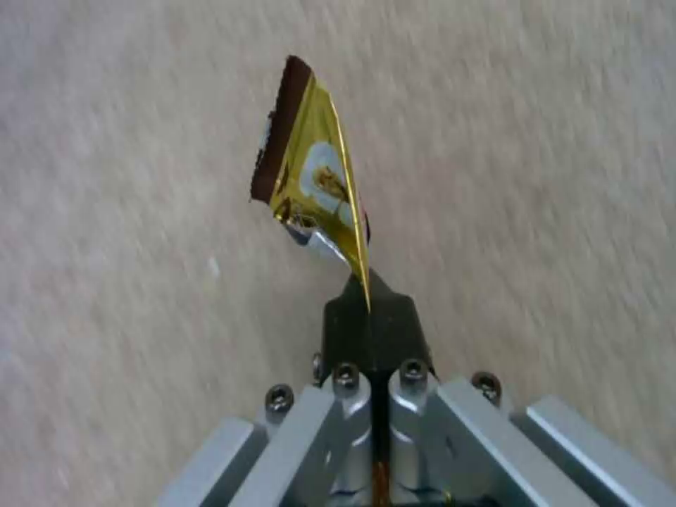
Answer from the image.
nearer the camera? pixel <527, 174> or the wrapper seen at <309, 177> The wrapper seen at <309, 177>
Is it more than 20 centimeters from the camera to pixel <267, 317>? No
Estimate depth: pixel <375, 360>. 9.6 centimeters
what depth is pixel <569, 158> at 15.5 centimeters
Please tell me the depth of pixel <447, 270> as seen from the camera. 14.2 centimeters
How much farther away does pixel <54, 24> sit than pixel <449, 53>? 3.1 centimeters
Estimate the real-world distance between pixel <527, 174> and the wrapper seen at <309, 177>. 10.3 centimeters
